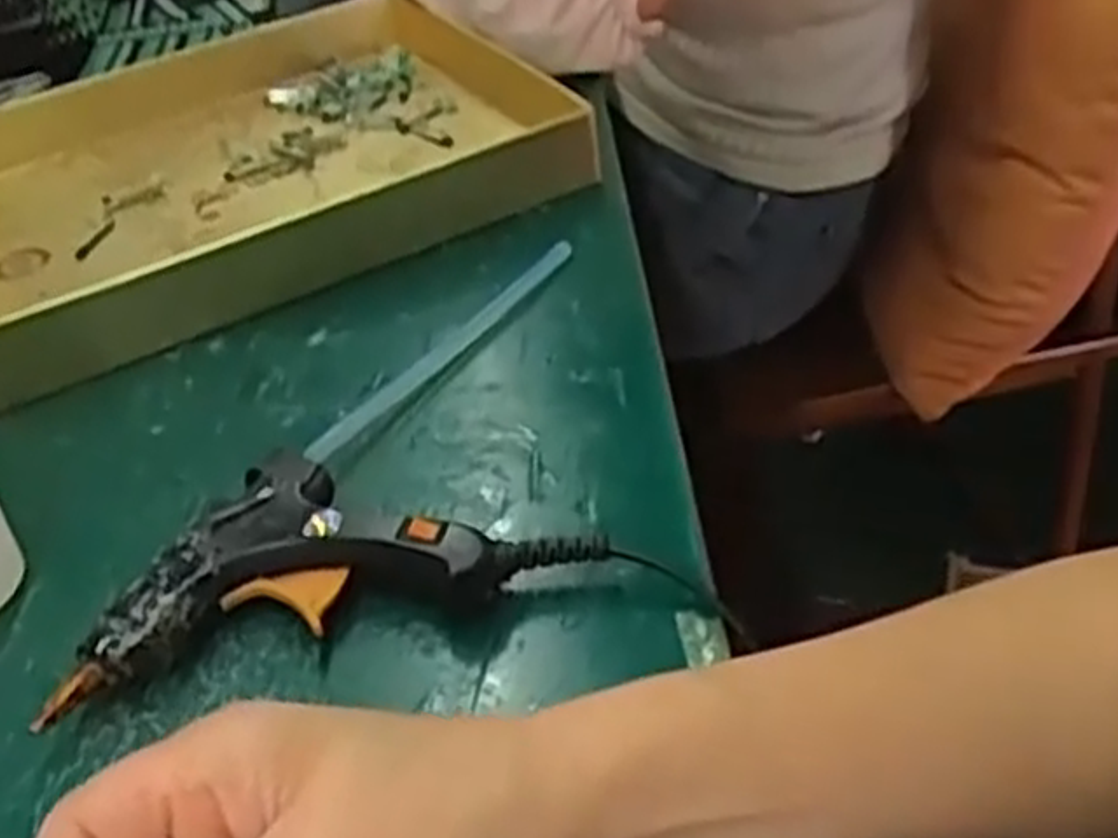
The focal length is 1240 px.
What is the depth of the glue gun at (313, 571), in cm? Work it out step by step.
Edges: (33, 721), (611, 556)
True size: about 20.4 cm
Apparent size = sqrt((611 - 33)^2 + (721 - 556)^2) = 601 px
Distance = focal length * true size / apparent size = 1240 * 20.4 / 601 = 42.1 cm
